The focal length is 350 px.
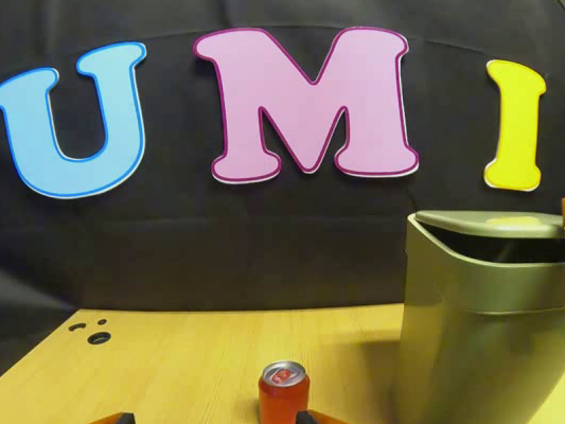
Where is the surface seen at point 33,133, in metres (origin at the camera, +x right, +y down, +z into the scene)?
(-0.475, -0.204, 0.538)

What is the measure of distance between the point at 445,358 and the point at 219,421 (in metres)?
0.332

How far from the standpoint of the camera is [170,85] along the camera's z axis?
543 mm

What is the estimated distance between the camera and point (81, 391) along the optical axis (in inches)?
17.30

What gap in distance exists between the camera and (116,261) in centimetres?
65.6

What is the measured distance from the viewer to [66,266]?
2.153 feet

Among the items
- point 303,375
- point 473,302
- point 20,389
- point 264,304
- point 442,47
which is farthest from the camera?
point 264,304

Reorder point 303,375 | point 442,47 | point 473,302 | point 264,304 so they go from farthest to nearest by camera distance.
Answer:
point 264,304
point 442,47
point 303,375
point 473,302

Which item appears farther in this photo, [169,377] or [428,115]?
[428,115]

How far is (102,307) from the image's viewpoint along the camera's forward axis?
726 millimetres

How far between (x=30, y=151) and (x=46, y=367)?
1.672 feet

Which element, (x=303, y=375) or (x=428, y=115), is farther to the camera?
(x=428, y=115)

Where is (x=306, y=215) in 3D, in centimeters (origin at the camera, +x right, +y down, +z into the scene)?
(4.4, 0.7, 62.7)

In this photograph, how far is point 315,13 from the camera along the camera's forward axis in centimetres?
51.8

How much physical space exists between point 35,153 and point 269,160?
1.516 ft

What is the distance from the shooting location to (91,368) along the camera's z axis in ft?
1.690

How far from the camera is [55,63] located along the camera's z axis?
1.663 ft

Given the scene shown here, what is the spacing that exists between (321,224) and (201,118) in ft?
0.987

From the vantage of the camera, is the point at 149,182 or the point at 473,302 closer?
the point at 473,302

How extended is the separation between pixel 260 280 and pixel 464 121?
55.0 cm

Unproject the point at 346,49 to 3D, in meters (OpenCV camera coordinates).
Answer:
(0.122, -0.325, 0.532)

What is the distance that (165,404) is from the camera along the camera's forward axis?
430 mm

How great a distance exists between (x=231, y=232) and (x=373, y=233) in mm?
269
